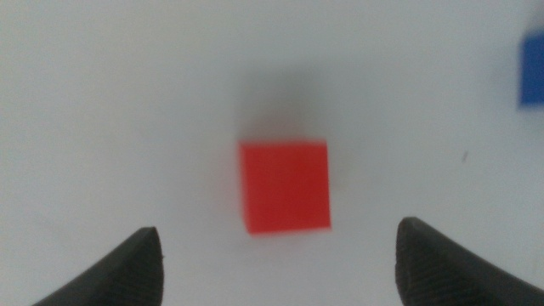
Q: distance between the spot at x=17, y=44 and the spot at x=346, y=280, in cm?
27.0 cm.
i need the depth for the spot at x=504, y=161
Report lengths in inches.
11.6 in.
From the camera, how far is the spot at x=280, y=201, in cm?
21.3 cm.
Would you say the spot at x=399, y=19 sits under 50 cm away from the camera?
Yes.
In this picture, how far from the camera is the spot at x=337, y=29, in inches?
10.8 in.
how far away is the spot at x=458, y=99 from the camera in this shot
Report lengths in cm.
28.9 cm.
